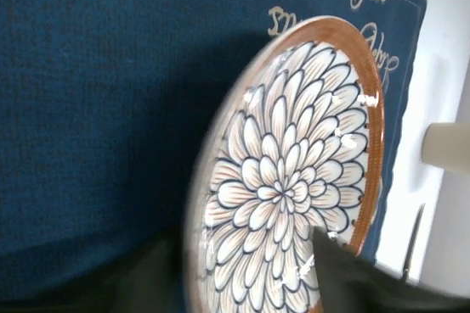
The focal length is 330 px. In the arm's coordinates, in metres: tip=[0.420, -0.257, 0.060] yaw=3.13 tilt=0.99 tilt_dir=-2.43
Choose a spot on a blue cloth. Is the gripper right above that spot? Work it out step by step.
Blue cloth: at (109, 80)
Spot straight below the gripper: (203, 216)
Offset right in the image ≈ -0.035 m
Offset up in the image ≈ 0.066 m
Image right, in the arm's axes = (cos(yaw), sin(yaw)) = (cos(3.13), sin(3.13)) = (-1.000, 0.012)
Image up, in the arm's axes = (-sin(yaw), cos(yaw)) = (-0.012, -1.000)
Move = offset right · image right + offset up · image up = -0.035 · (-1.000, 0.012) + 0.066 · (-0.012, -1.000) = (0.034, -0.066) m
Goal = tip + move = (0.420, -0.257) + (0.034, -0.066) = (0.454, -0.323) m
Length of the move = √(0.034² + (-0.066)²) = 0.074 m
Lined up (within 0.02 m)? 0.074 ≥ 0.02, so no
